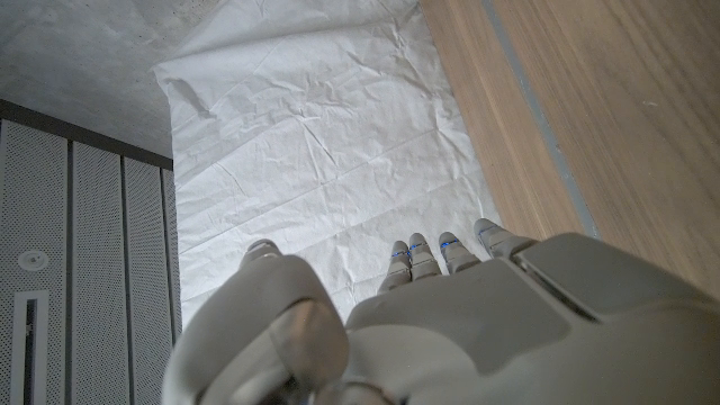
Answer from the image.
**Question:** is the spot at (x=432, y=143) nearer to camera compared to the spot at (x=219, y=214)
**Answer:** Yes

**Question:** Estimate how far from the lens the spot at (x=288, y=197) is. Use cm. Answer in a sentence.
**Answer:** Along the camera's viewing axis, the spot at (x=288, y=197) is 63.6 cm out.

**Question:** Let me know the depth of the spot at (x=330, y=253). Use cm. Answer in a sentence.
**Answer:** Relative to the camera, the spot at (x=330, y=253) sits at a depth of 58.1 cm.

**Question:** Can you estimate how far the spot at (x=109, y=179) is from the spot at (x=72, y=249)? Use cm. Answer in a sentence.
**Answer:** Measured point to point, the spot at (x=72, y=249) and the spot at (x=109, y=179) are 35.5 cm apart.

